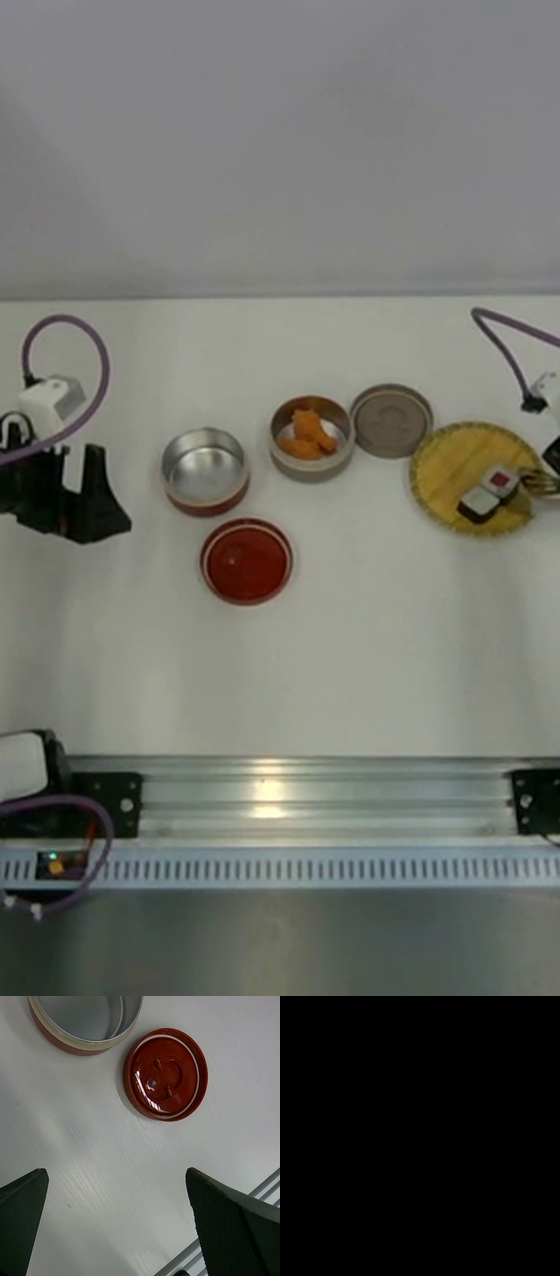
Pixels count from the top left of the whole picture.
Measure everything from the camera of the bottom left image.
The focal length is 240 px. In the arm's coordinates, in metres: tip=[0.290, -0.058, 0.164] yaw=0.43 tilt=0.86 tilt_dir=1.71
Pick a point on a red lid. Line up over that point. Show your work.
Red lid: pixel (165, 1073)
Where the gripper would land: (77, 1152)
Gap right in the image: about 0.116 m
Gap up in the image: about 0.102 m
Image right, in the arm's axes = (cos(yaw), sin(yaw)) = (cos(0.43), sin(0.43)) = (0.909, 0.417)
Image up, in the arm's axes = (-sin(yaw), cos(yaw)) = (-0.417, 0.909)
Move = gap right * image right + gap up * image up = 0.116 * (0.909, 0.417) + 0.102 * (-0.417, 0.909) = (0.063, 0.141) m
Goal = tip + move = (0.290, -0.058) + (0.063, 0.141) = (0.353, 0.083) m
Length of the move = sqrt(0.063^2 + 0.141^2) = 0.154 m
Lined up already (within 0.02 m)? 0.154 >= 0.02, so no
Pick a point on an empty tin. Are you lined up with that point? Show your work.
Empty tin: pixel (82, 1017)
Where the gripper would land: (77, 1152)
Gap right in the image: about 0.005 m
Gap up in the image: about 0.158 m
Image right, in the arm's axes = (cos(yaw), sin(yaw)) = (cos(0.43), sin(0.43)) = (0.909, 0.417)
Image up, in the arm's axes = (-sin(yaw), cos(yaw)) = (-0.417, 0.909)
Move = gap right * image right + gap up * image up = 0.005 * (0.909, 0.417) + 0.158 * (-0.417, 0.909) = (-0.061, 0.146) m
Goal = tip + move = (0.290, -0.058) + (-0.061, 0.146) = (0.229, 0.088) m
Length of the move = sqrt((-0.061)^2 + 0.146^2) = 0.158 m
Lined up (within 0.02 m)? 0.158 >= 0.02, so no
